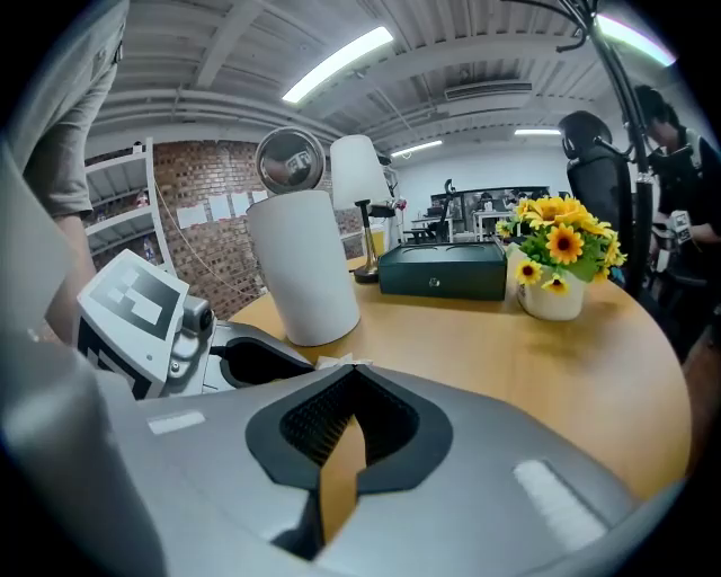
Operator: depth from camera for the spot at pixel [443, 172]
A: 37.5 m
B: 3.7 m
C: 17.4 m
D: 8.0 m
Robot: B
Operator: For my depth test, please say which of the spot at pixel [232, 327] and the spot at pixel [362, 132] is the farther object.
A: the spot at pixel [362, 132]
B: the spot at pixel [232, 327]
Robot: A
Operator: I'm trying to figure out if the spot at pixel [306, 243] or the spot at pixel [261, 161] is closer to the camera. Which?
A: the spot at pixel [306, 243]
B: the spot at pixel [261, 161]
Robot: A
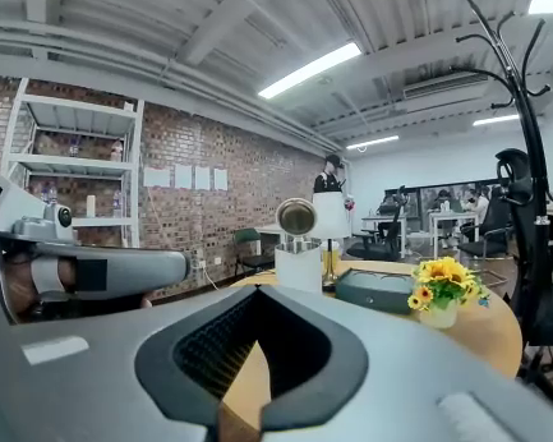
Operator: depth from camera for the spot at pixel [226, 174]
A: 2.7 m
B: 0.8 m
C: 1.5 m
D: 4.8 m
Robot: A
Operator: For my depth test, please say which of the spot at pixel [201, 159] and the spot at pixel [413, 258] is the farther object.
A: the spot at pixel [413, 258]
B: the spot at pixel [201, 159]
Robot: A
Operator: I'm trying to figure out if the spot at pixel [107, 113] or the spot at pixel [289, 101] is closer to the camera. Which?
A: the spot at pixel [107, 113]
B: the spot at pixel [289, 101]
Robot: A
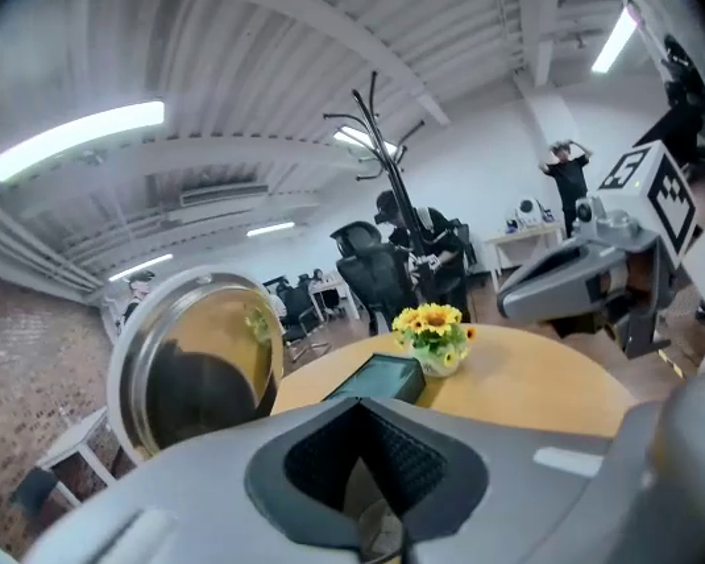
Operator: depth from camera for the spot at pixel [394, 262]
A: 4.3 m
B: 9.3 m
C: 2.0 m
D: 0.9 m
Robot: D
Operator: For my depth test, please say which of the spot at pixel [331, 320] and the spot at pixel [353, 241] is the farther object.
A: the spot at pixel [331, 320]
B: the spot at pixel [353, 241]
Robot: A
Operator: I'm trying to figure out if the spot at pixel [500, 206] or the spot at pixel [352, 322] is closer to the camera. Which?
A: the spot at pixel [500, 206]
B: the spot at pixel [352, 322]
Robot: A
